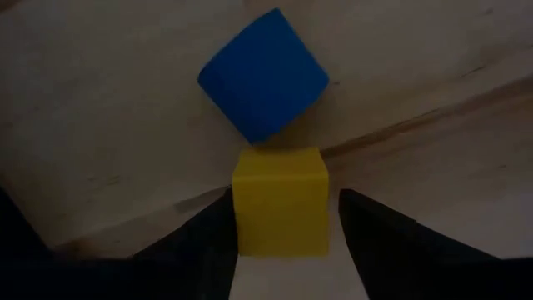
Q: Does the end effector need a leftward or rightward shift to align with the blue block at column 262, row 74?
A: Left.
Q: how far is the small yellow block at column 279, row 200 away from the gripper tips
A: 3.3 centimeters.
